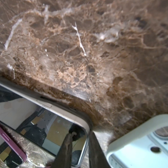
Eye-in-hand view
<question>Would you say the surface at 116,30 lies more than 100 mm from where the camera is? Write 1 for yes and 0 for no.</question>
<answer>0</answer>
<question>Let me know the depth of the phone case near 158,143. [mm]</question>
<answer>83</answer>
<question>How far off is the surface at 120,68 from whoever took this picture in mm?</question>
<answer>77</answer>
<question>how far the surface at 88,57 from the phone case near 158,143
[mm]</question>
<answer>90</answer>
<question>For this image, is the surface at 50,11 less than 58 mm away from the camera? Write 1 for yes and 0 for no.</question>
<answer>0</answer>
